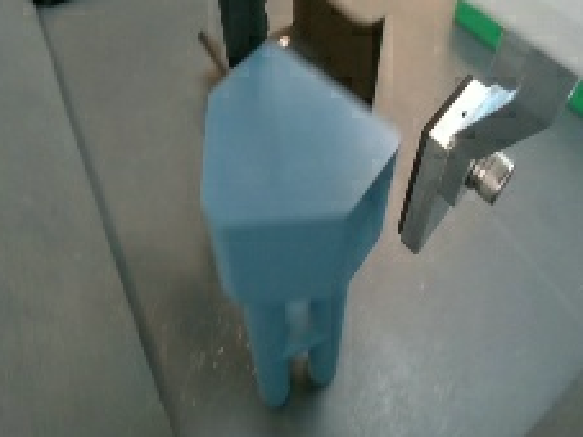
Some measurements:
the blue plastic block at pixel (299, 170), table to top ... 5.9 inches
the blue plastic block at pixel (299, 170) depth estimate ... 5.0 inches
